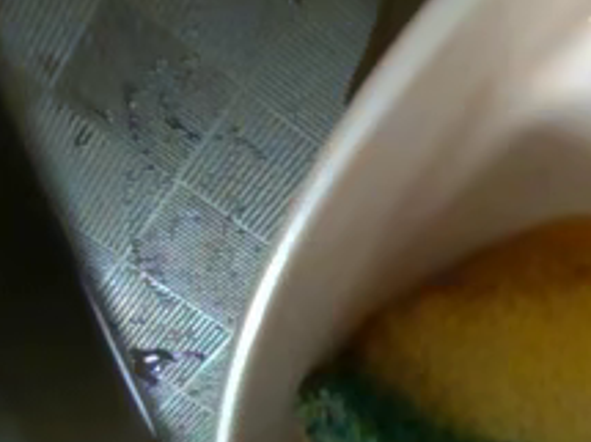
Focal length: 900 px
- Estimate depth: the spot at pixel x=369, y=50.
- approx. 7.3 cm
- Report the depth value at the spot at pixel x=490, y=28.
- approx. 6.6 cm
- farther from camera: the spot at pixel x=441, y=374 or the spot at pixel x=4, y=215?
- the spot at pixel x=4, y=215
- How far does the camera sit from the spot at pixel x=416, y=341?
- approx. 8.0 cm
